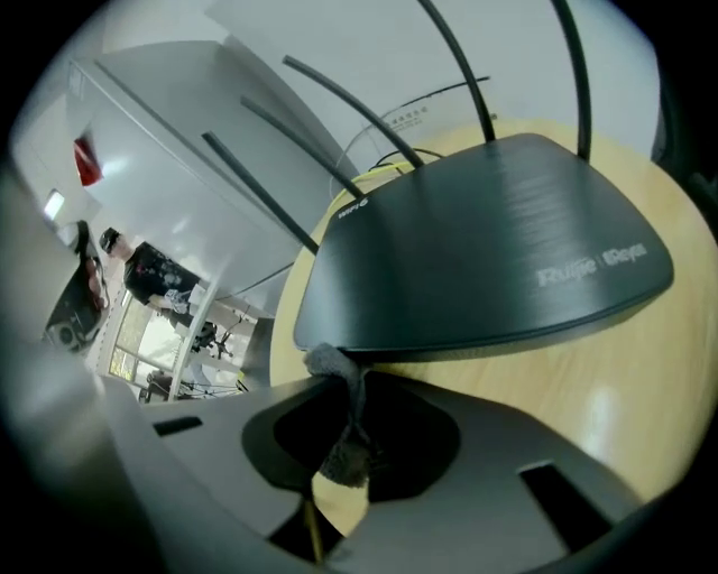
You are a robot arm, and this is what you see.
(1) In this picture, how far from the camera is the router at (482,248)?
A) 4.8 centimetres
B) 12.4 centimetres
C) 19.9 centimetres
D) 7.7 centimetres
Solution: D) 7.7 centimetres
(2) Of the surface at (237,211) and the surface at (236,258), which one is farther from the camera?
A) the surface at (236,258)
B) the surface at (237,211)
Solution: A) the surface at (236,258)
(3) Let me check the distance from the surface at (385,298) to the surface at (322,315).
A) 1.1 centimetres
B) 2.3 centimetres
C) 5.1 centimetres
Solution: C) 5.1 centimetres
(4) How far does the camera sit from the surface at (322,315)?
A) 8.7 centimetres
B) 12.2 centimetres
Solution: B) 12.2 centimetres
